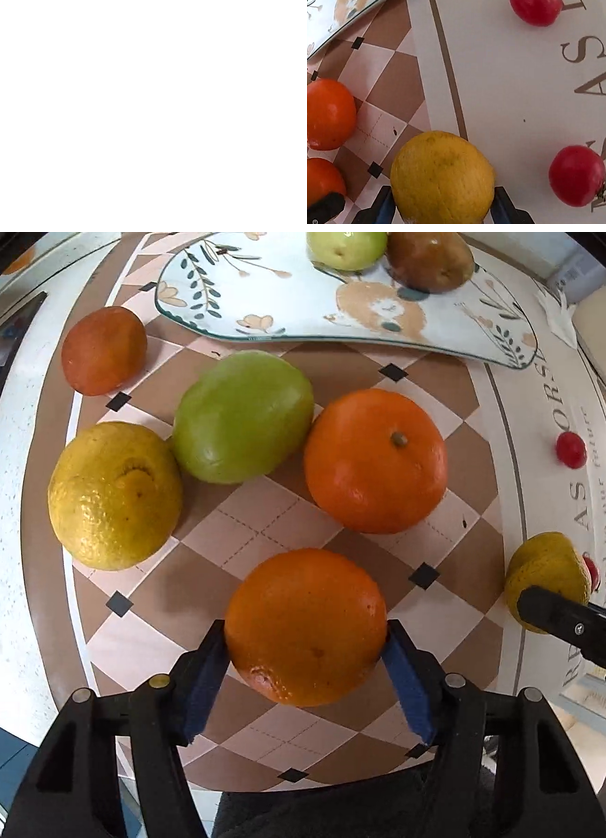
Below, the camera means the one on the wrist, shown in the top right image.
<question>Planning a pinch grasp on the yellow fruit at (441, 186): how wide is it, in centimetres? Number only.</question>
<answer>5.7</answer>
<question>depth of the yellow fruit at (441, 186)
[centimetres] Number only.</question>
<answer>9.1</answer>
